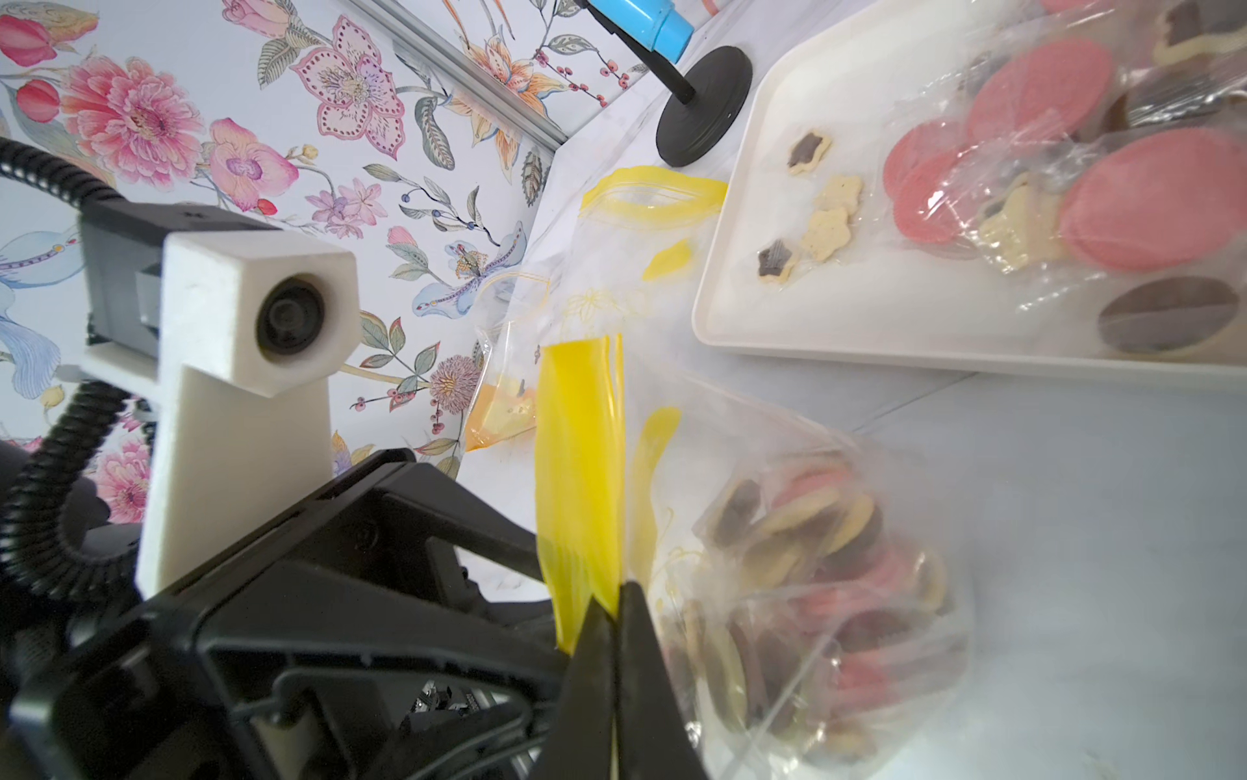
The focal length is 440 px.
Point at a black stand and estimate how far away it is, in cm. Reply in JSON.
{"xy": [708, 95], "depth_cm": 41.5}
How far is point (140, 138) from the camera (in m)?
0.513
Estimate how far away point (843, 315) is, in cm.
25.2
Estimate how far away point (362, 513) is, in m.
0.124
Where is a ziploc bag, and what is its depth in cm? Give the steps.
Pixel: (625, 277)
Edge pixels: (468, 418), (715, 180)
Size in pixels = sqrt((715 - 468)^2 + (418 - 180)^2) = 343 px
Physical size: about 38.1 cm
Distance from the camera = focal length * physical size / size in pixels = 440 * 38.1 / 343 = 48.9 cm
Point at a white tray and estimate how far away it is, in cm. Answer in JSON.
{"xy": [903, 307], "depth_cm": 22.7}
